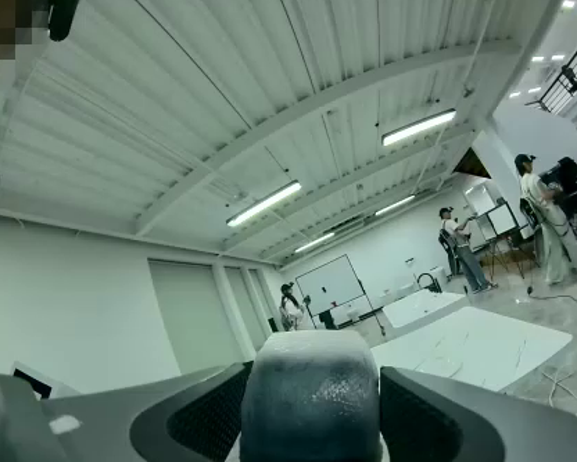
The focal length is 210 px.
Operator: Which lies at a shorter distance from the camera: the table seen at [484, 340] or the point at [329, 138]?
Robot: table seen at [484, 340]
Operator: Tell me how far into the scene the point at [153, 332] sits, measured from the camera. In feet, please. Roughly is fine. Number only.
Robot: 7
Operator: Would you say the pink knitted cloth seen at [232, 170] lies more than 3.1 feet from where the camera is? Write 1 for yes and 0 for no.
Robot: no pink knitted cloth visible
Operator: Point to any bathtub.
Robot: not found
